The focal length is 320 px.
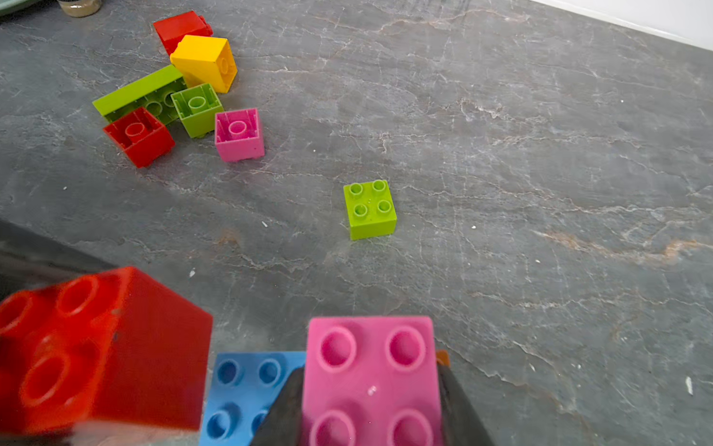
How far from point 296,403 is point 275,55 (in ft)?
1.064

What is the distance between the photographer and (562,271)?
0.713 ft

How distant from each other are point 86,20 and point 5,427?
431mm

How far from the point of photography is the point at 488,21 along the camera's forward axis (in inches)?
14.32

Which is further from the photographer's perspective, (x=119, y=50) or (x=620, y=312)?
(x=119, y=50)

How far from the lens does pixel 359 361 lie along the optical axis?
7.9 cm

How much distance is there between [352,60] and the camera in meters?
0.322

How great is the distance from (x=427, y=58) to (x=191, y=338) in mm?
324

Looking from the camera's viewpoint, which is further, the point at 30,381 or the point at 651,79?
the point at 651,79

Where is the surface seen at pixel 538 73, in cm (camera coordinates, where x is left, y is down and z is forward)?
(-19.0, -14.6, 31.9)

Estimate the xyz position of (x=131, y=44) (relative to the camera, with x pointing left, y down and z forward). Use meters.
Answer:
(0.230, -0.172, 0.328)

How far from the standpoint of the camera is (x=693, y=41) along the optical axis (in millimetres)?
349

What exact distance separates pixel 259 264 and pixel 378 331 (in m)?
0.153

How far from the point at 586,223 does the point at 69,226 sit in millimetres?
370

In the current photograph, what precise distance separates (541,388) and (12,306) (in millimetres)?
224

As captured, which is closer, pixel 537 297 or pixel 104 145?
pixel 537 297

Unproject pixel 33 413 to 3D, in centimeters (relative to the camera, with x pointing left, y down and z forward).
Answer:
(6.4, 3.5, 6.9)

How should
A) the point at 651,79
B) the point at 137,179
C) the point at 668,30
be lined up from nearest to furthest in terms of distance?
the point at 137,179, the point at 651,79, the point at 668,30

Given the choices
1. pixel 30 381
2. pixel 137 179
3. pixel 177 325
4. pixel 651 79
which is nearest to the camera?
pixel 30 381

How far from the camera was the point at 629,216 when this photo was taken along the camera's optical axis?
23.8cm

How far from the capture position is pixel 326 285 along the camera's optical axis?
21.2 cm

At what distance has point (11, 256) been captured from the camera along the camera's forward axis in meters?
0.079

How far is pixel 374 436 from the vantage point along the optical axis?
73 mm
